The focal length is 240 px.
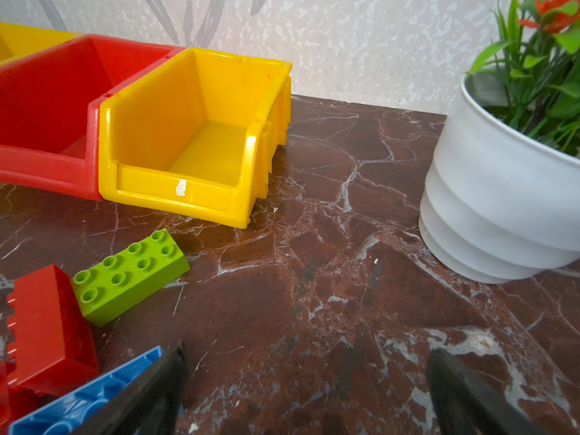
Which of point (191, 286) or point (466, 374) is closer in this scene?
point (466, 374)

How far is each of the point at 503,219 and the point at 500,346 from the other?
8.9 centimetres

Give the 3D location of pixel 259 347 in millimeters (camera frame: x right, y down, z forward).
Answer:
(-19, 79, 161)

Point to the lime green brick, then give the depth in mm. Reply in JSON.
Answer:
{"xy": [129, 277], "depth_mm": 174}

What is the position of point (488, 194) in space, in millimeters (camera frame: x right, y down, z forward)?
(119, -13, 140)

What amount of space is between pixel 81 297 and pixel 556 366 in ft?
1.028

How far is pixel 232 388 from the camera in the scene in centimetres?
14.7

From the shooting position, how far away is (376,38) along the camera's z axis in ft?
1.152

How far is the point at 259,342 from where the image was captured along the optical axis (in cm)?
16.4

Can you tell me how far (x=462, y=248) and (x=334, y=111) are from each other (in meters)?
0.266

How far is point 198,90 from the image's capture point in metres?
0.296

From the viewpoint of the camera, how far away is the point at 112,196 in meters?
0.200

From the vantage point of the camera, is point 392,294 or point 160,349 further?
point 392,294

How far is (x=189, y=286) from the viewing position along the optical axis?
0.189m

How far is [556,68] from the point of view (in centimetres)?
12.3

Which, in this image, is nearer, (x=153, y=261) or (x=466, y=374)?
(x=466, y=374)

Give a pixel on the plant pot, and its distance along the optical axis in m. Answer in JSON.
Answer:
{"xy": [510, 203], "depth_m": 0.132}

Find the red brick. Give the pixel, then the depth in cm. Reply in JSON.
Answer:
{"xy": [53, 331], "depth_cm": 14.0}

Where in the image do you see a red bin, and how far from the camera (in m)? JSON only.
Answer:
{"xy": [36, 162], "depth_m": 0.210}

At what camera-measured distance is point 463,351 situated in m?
0.160

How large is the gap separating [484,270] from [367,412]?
12.6 cm
